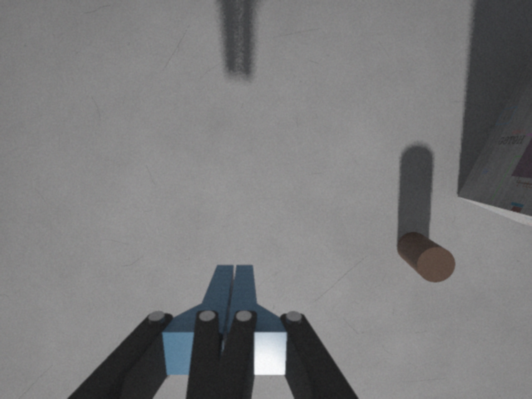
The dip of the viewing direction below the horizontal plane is 81°.
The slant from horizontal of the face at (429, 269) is 0°.
